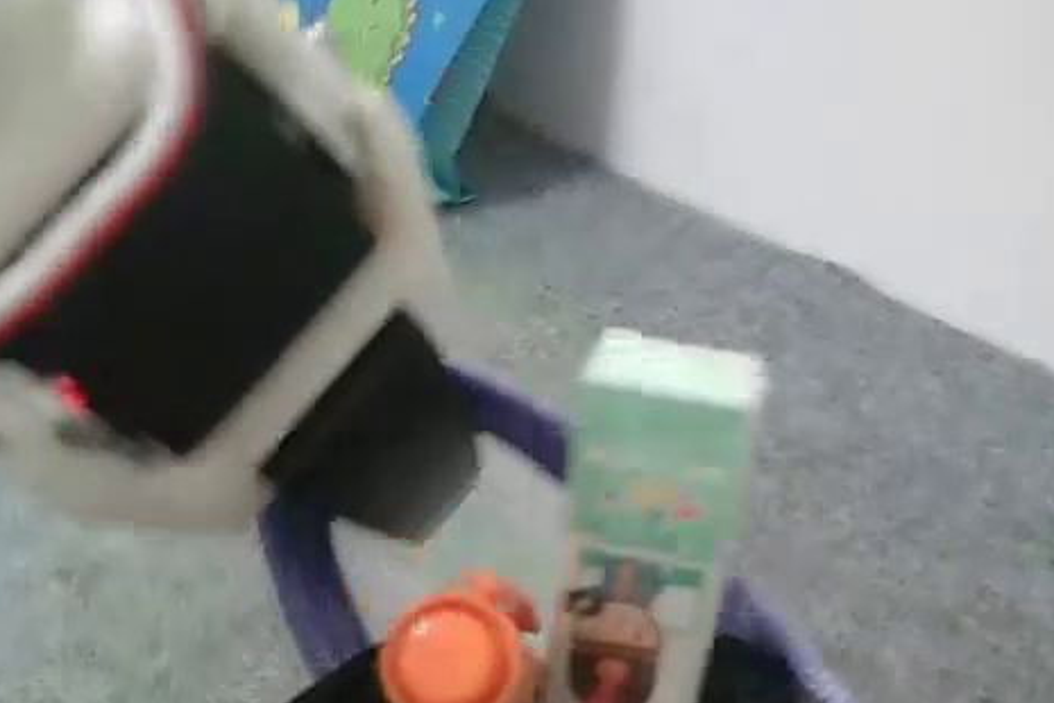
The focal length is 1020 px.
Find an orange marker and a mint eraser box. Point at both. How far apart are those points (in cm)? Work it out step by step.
Orange marker: pixel (459, 670), depth ≈ 10.5 cm
Mint eraser box: pixel (665, 411), depth ≈ 10.0 cm
Difference in the image plane ≈ 3.4 cm
Depth difference = 10.5 - 10.0 = 0.5 cm
Distance = √(difference in the image plane² + depth difference²) = √(3.4² + 0.5²) = 3.4 cm
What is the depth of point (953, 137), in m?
0.472
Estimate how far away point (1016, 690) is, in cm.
32.7
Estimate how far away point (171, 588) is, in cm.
35.6
